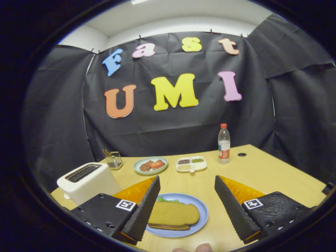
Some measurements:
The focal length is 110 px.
The pale wooden table seen at column 264, row 175 or the white divided tray seen at column 191, row 163, farther from camera?

The white divided tray is the farther one.

Please tell me the depth of pixel column 139, row 102 as seen from the camera. Round it.

Depth: 90 centimetres.

Which sits further from the lens, the light green plate seen at column 150, row 165 or pixel column 201, row 96?

Pixel column 201, row 96, I'd say.

From the viewpoint of this shot, is pixel column 140, row 79 under 40 centimetres away? (yes/no)

No.

How far is pixel column 266, row 64 from where the picture was taken? Round it.

I'd estimate 57 centimetres.

Is pixel column 95, row 122 out past 42 centimetres from the camera? (yes/no)

Yes.

